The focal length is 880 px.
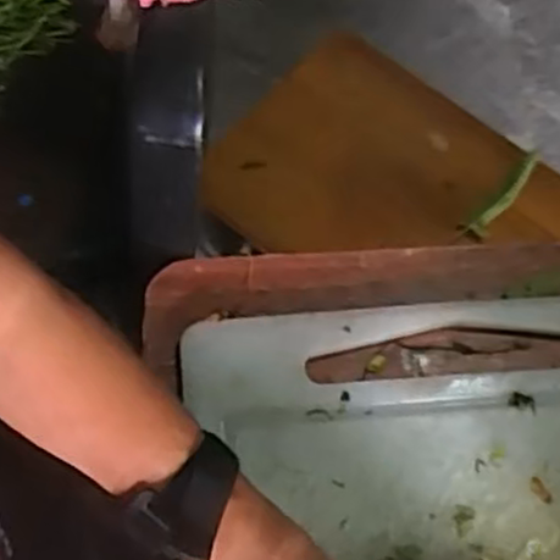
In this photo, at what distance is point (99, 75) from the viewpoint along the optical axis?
0.673 meters

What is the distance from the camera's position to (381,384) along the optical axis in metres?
0.528

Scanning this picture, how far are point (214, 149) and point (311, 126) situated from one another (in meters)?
0.097

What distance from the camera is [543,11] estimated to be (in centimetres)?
118.7

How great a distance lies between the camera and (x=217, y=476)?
0.421m

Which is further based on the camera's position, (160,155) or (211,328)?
(211,328)

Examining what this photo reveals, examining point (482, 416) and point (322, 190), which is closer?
point (482, 416)

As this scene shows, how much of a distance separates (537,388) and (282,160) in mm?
385

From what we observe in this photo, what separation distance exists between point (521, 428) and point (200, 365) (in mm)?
192

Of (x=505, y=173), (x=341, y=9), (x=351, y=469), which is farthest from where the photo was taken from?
(x=341, y=9)

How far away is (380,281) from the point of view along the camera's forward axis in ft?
1.837

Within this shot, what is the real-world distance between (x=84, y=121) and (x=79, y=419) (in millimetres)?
318

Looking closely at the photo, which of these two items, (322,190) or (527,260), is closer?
(527,260)

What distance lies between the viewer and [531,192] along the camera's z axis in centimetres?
83.1

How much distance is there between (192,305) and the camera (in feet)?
1.786

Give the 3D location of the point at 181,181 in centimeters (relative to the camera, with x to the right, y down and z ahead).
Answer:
(-5.4, -5.4, 47.9)

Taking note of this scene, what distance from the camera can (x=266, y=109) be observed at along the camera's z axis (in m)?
0.841

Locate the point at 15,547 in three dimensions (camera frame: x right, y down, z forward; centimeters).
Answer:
(-14.0, 14.1, 45.5)

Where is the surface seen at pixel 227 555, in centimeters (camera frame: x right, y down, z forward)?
(-2.5, 13.3, 42.2)

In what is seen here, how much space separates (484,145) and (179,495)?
1.798 feet

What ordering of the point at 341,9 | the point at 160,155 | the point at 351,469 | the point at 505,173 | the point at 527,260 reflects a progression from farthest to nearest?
the point at 341,9, the point at 505,173, the point at 527,260, the point at 351,469, the point at 160,155

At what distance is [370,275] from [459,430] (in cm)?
11.1

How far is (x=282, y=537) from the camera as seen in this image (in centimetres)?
43.2
